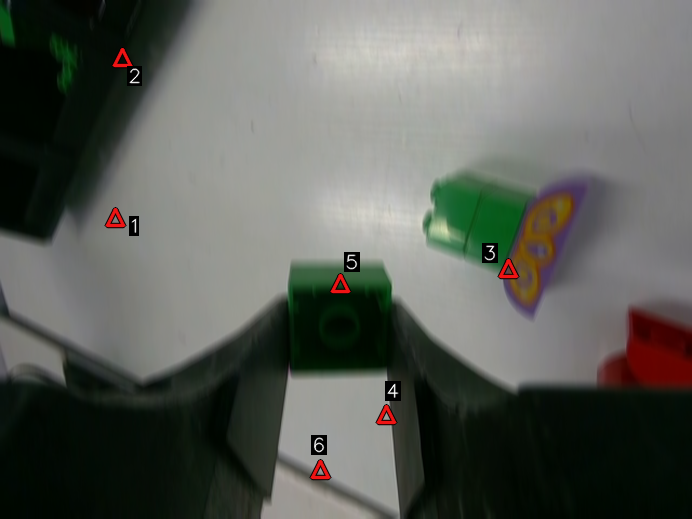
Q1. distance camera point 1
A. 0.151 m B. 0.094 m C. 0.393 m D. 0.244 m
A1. C.

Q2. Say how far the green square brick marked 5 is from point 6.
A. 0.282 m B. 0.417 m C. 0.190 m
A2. A.

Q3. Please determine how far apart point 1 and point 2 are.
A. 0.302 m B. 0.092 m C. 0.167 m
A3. C.

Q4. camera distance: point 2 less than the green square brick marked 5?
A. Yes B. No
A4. B.

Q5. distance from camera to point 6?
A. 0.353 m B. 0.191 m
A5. A.

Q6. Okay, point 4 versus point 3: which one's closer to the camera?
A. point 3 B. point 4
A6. A.

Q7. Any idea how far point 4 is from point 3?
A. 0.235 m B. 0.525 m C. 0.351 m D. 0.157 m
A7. D.

